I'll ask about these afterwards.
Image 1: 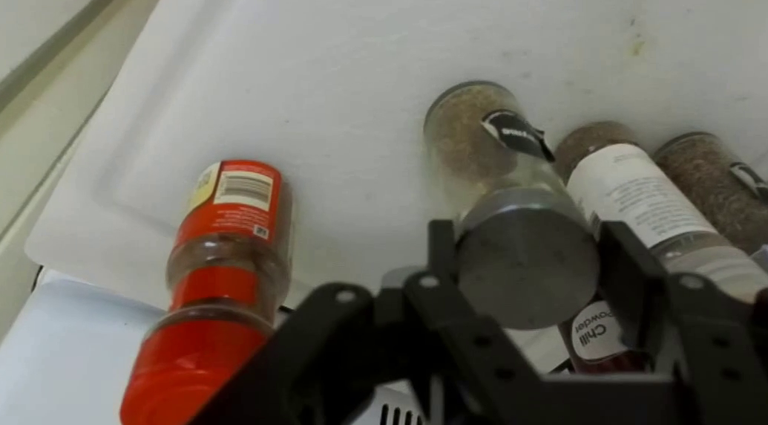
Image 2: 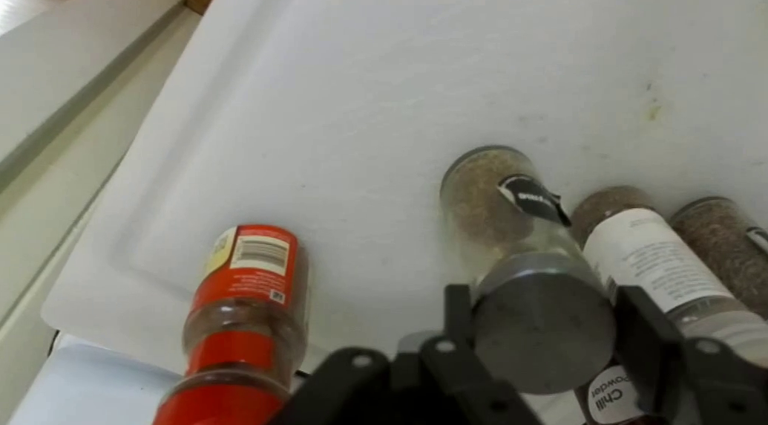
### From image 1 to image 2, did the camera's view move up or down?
up

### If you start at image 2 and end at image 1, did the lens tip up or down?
down

